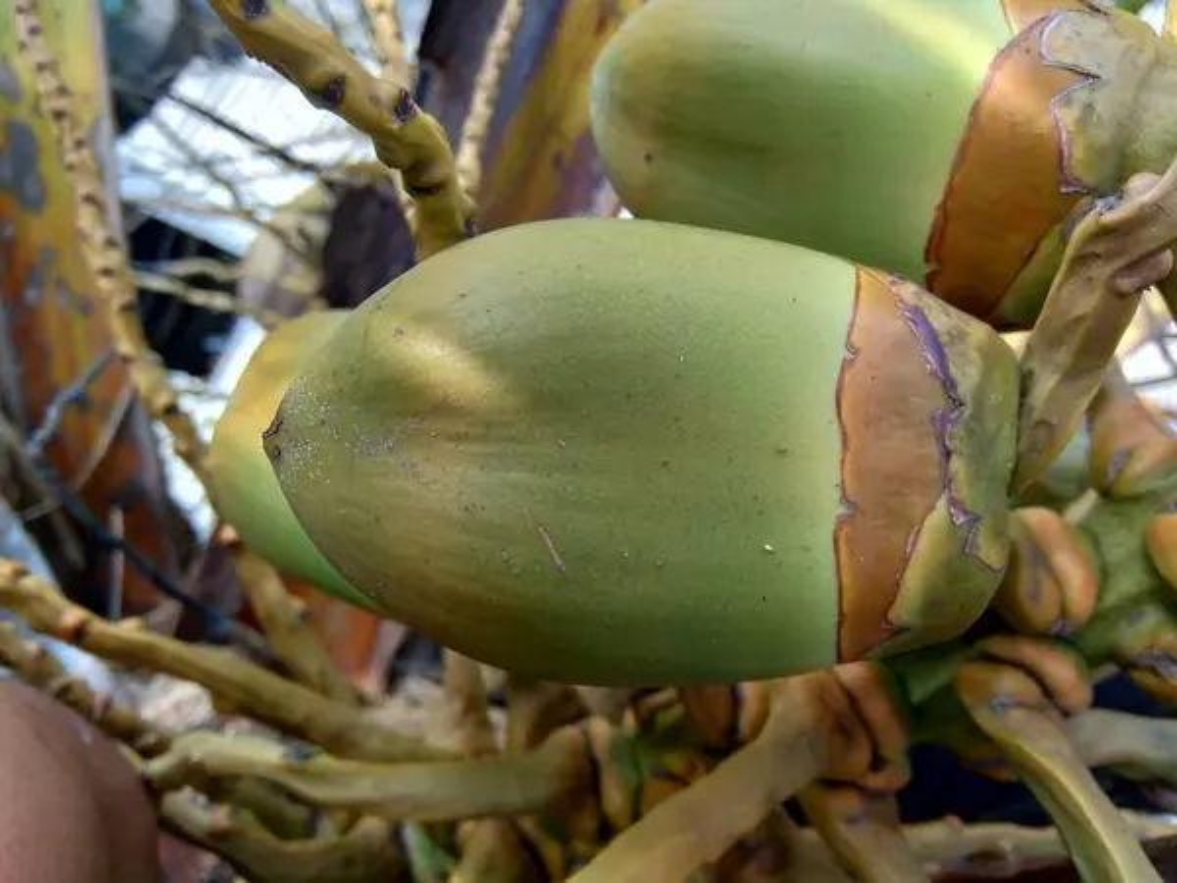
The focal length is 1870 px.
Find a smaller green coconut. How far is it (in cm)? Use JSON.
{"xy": [252, 464], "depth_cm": 59.6}
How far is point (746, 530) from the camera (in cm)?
48.0
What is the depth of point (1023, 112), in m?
0.562
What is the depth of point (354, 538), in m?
0.495
